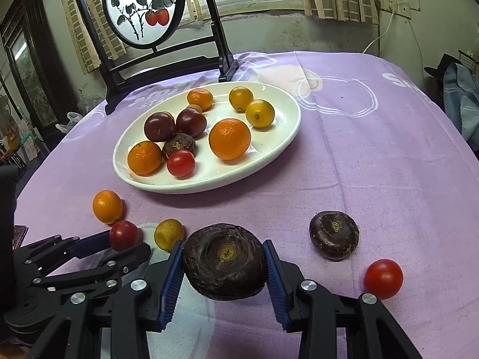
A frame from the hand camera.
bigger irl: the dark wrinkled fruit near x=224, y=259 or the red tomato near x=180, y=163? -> The dark wrinkled fruit
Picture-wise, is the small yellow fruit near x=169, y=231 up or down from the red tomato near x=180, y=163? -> Down
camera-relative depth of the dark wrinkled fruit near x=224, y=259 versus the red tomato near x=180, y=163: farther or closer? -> Closer
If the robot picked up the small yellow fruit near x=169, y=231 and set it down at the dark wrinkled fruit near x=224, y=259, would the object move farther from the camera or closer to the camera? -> Closer
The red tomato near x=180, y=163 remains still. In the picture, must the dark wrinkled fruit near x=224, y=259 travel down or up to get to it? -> Up
